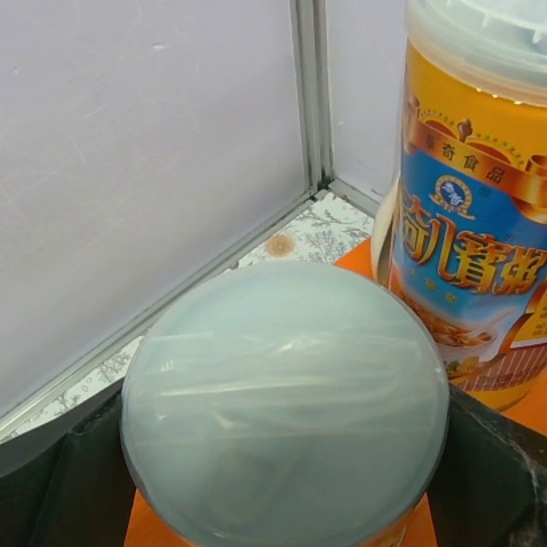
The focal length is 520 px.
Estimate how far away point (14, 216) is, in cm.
51.6
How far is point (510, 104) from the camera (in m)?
0.094
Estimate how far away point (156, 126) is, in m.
0.570
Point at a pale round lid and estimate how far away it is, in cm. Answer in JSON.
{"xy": [287, 390], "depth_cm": 11.3}
